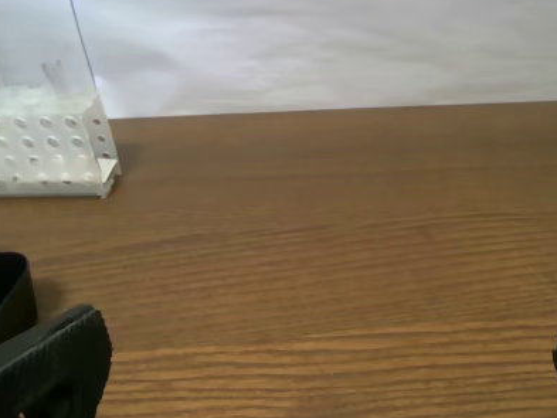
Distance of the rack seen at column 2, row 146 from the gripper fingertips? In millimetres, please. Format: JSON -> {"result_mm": 437}
